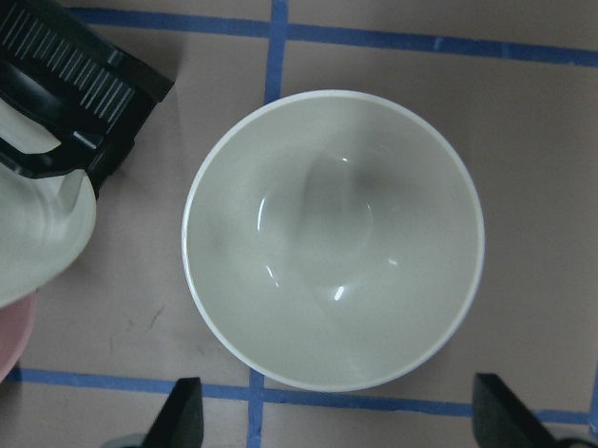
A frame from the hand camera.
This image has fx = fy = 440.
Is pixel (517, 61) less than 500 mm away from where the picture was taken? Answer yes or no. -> Yes
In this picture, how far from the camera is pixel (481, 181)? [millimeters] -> 284 mm
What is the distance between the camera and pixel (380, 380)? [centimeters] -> 23.3 cm
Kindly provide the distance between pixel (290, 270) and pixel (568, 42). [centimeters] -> 22.2 cm
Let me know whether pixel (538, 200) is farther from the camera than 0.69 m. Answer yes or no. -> No
